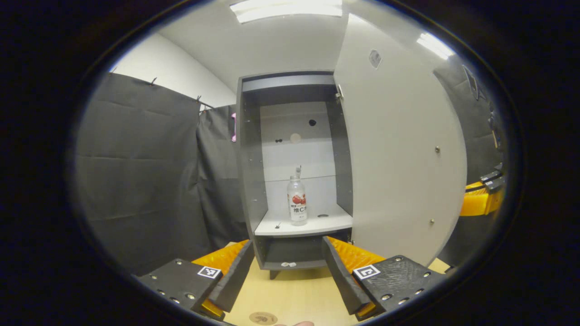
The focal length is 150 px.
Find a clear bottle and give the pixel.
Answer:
(297,201)

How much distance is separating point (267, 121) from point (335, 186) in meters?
0.526

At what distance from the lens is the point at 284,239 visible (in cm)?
70.3

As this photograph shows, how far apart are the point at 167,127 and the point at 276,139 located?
35.18 inches

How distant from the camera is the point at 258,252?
0.439m

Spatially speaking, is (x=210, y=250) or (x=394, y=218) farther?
(x=210, y=250)

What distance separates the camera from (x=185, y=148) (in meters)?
0.978

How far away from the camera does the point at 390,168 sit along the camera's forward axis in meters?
0.247

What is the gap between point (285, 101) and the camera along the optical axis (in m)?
0.680

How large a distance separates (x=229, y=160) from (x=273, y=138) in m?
0.542

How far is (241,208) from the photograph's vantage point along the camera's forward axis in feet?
3.441

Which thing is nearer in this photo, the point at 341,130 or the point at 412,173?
the point at 412,173

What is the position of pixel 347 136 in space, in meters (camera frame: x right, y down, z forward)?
(0.215, -0.117, 0.486)

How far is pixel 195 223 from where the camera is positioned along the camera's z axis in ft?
2.963

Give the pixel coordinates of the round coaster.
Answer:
(262, 318)

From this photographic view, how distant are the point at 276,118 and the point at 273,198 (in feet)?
1.545

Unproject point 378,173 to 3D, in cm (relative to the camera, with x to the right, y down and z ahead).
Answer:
(21.2, 2.2, 29.3)

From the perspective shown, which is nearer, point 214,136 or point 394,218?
point 394,218

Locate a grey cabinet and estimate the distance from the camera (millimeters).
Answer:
(248,181), 476 millimeters

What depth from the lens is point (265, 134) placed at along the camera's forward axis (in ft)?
2.403
